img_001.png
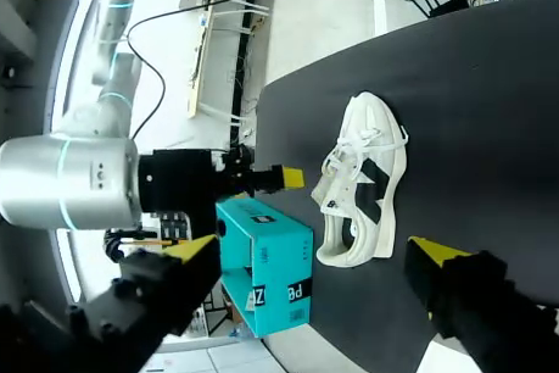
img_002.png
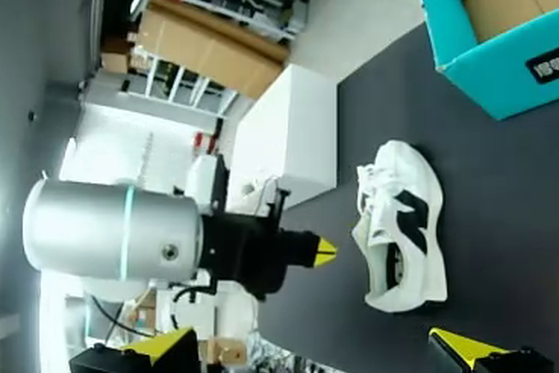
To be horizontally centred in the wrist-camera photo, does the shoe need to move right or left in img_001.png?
left

